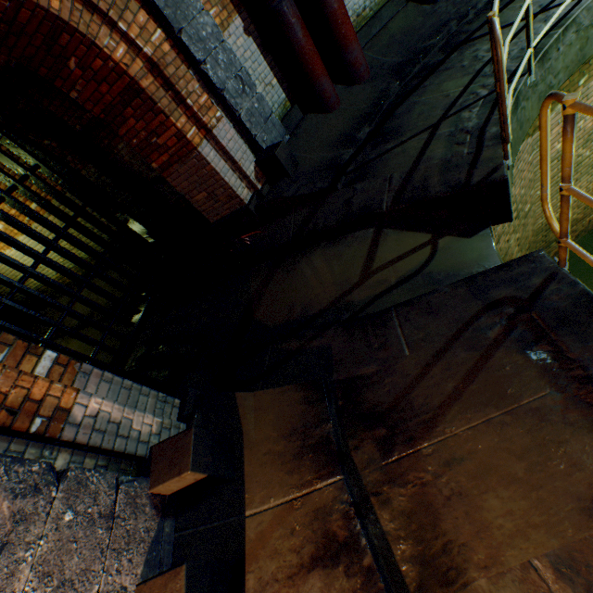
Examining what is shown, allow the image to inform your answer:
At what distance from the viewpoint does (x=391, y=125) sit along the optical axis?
450cm

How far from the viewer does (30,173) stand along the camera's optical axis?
16.4ft

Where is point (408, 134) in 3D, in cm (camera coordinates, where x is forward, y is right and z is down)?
(412, 155, -225)

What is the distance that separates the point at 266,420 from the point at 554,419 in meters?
2.02

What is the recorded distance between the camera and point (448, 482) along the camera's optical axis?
1826 mm

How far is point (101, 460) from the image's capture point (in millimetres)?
2203

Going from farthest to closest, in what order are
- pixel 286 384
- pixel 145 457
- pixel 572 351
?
pixel 286 384
pixel 145 457
pixel 572 351

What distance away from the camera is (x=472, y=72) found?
408 cm

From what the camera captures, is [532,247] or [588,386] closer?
[588,386]

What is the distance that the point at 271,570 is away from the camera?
194 centimetres

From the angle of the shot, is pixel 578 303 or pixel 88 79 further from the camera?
pixel 88 79

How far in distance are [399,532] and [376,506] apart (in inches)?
7.3

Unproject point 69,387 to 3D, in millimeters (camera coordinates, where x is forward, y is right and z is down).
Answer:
(2152, -1645, 663)

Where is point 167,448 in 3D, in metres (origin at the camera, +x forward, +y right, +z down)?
(2.32, -1.01, 1.19)

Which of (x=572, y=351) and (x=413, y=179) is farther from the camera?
(x=413, y=179)

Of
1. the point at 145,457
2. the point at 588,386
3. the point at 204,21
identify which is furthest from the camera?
the point at 204,21

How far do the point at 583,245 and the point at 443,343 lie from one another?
7.73m

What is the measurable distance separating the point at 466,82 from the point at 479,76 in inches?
6.0

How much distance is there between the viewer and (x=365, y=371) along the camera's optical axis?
8.34 ft

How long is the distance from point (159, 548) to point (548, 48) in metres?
6.32

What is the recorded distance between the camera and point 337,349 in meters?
2.89

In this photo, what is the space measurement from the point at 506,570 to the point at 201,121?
5298 mm

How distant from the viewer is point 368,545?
5.89ft
